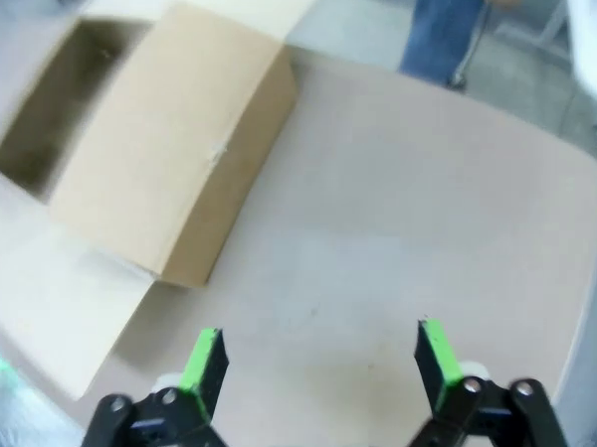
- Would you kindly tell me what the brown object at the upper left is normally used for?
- It is normally used for storing, packing or shipping things.
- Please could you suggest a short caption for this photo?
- Robot gripper over a table with a cardboard box
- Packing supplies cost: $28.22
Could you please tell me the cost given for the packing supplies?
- $28.22
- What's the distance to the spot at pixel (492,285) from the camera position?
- Around 33.4 centimeters.
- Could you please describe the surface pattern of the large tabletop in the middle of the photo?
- It is mostly plain and pale, with a few faint small specks or smudges.
